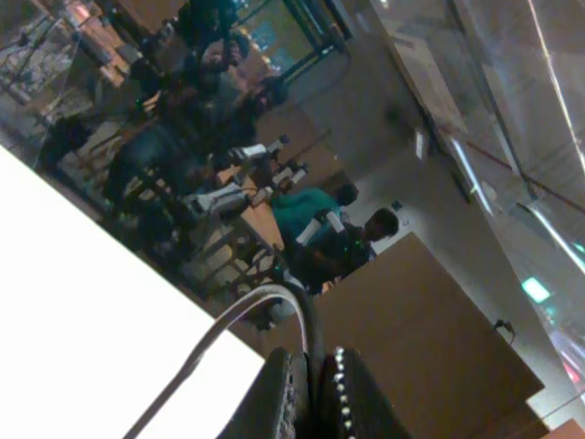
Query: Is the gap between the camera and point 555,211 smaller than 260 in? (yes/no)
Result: Yes
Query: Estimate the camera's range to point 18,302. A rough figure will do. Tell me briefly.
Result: The camera is separated from point 18,302 by 54 cm.
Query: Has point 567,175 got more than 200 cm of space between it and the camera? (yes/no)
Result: Yes
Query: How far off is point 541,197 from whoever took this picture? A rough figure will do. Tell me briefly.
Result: In camera coordinates, point 541,197 has a depth of 317 cm.
